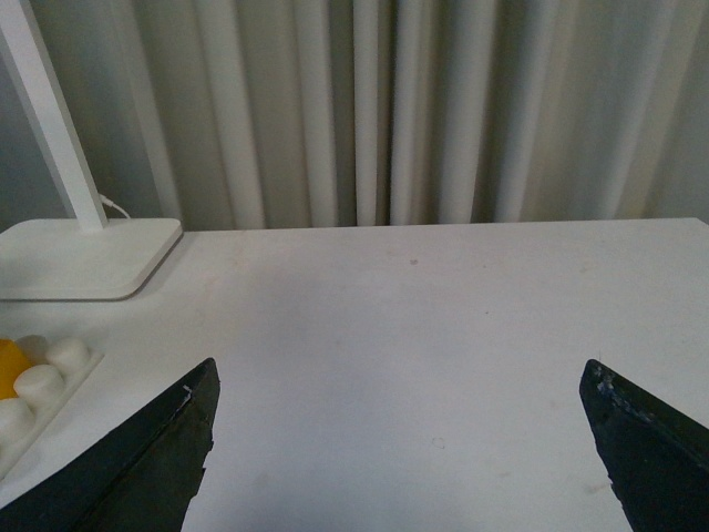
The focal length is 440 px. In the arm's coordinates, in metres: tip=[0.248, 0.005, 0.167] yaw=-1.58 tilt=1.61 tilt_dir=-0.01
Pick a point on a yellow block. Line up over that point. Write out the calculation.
Yellow block: pixel (13, 362)
Where the gripper would land: below the image
Offset right in the image ~ -0.250 m
Offset up in the image ~ 0.160 m
Image right, in the arm's axes = (cos(yaw), sin(yaw)) = (cos(-1.58), sin(-1.58)) = (-0.009, -1.000)
Image up, in the arm's axes = (-sin(yaw), cos(yaw)) = (1.000, -0.009)
Move = offset right * image right + offset up * image up = -0.250 * (-0.009, -1.000) + 0.160 * (1.000, -0.009) = (0.162, 0.249) m
Target = tip + move = (0.248, 0.005) + (0.162, 0.249) = (0.410, 0.254) m
Distance to move = sqrt(0.162**2 + 0.249**2) = 0.297 m
Lined up already (within 0.02 m)? 0.297 >= 0.02, so no
